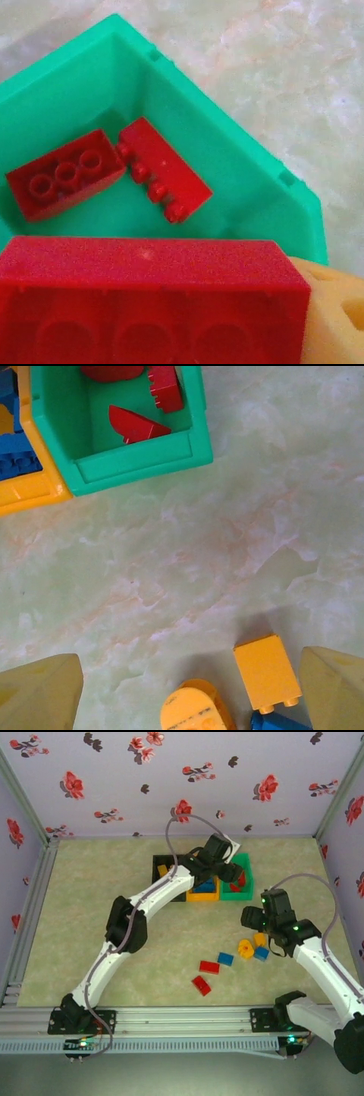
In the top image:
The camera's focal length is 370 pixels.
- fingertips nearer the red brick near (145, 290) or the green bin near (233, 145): The red brick
